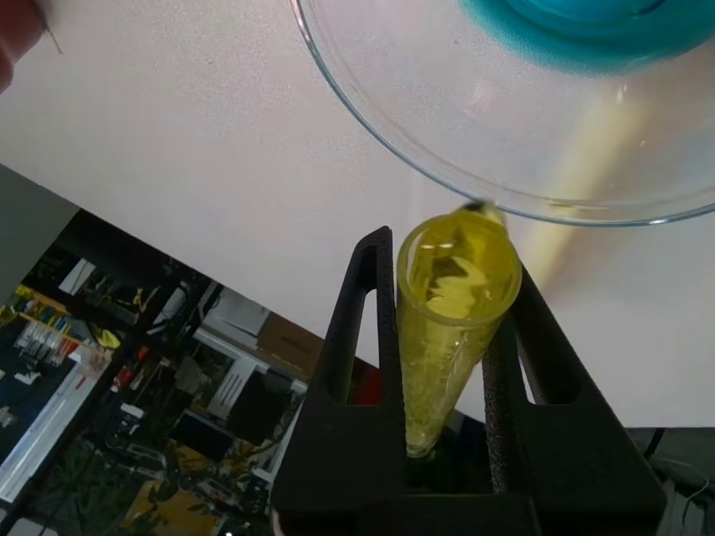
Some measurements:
How far away does pixel (x=73, y=78) sit from the point where this was shot?
Somewhere near 26.0 cm.
Please report the distance between the lens and pixel (x=698, y=318).
Roughly 18.5 cm.
Does pixel (x=132, y=435) or pixel (x=258, y=184) sit farther from the camera?
Looks like pixel (x=132, y=435).
Find the difference in distance from the camera, pixel (x=171, y=213) versus pixel (x=416, y=193).
My estimate is 16.8 cm.
Camera distance of pixel (x=195, y=341)?
Roughly 285.2 cm from the viewpoint.
If you stretched a string from pixel (x=698, y=318) straight to pixel (x=416, y=193), how long would it be?
Just about 11.7 cm.
Tell me the distance between pixel (x=73, y=78) and pixel (x=258, y=184).
Around 10.3 cm, point to point.
